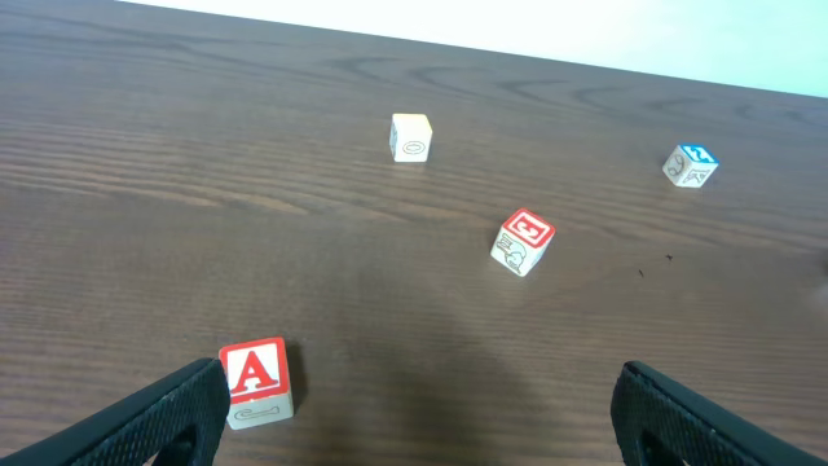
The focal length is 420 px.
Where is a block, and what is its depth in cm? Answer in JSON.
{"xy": [254, 360], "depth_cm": 19.9}
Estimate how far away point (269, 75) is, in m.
0.443
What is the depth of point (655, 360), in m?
0.269
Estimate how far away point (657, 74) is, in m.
0.625
